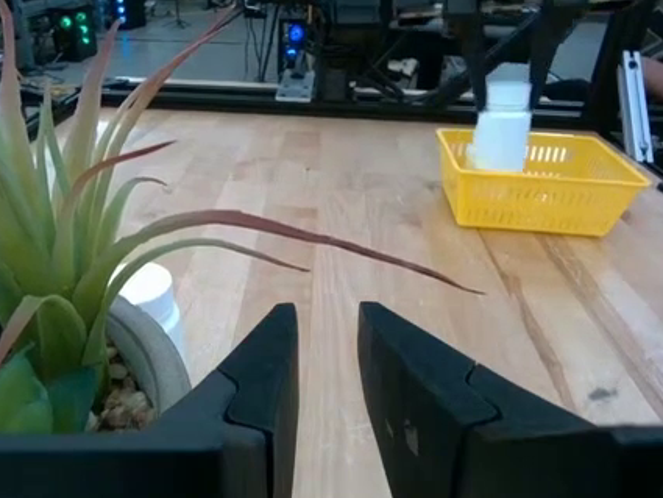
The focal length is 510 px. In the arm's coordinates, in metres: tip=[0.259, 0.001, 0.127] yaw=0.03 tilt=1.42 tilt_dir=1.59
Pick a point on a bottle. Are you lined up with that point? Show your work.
Bottle: pixel (496, 152)
Spot straight below the gripper: below the picture
Gap right in the picture ≈ 0.183 m
Gap up in the picture ≈ 0.329 m
Picture right, in the arm's axes = (cos(yaw), sin(yaw)) = (cos(0.03), sin(0.03)) = (1.000, 0.030)
Picture up, in the arm's axes = (-sin(yaw), cos(yaw)) = (-0.030, 1.000)
Move = gap right * picture right + gap up * picture up = 0.183 * (1.000, 0.030) + 0.329 * (-0.030, 1.000) = (0.173, 0.334) m
Goal = tip + move = (0.259, 0.001) + (0.173, 0.334) = (0.432, 0.335) m
Distance to move = sqrt(0.173^2 + 0.334^2) = 0.376 m
Lined up (within 0.02 m)? 0.376 >= 0.02, so no
